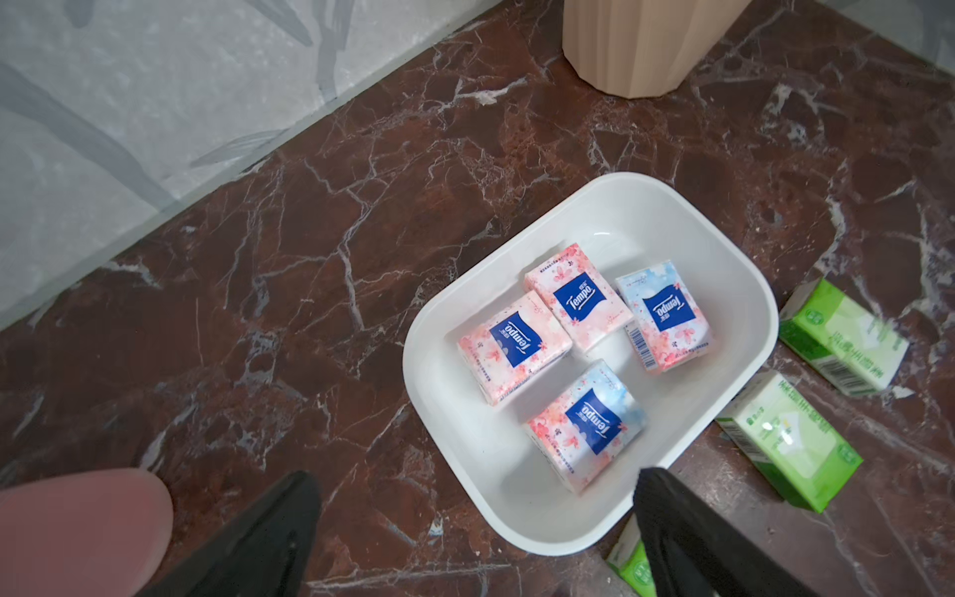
Q1. If you tore the picture into two strips with a vertical tear separating the green packet seen at column 794, row 446 from the pink packet seen at column 522, row 339, which strip would the green packet seen at column 794, row 446 be on, the right or left strip? Format: JSON
A1. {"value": "right"}

Q2. To tow the box seen at column 668, row 330 further from the centre of the photo, which side of it should the rope be tied to, left or right? Format: JSON
A2. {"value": "right"}

Q3. When the green packet seen at column 794, row 446 is dragged toward the photo's centre, which side of it trails, left or right? Format: JSON
A3. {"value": "right"}

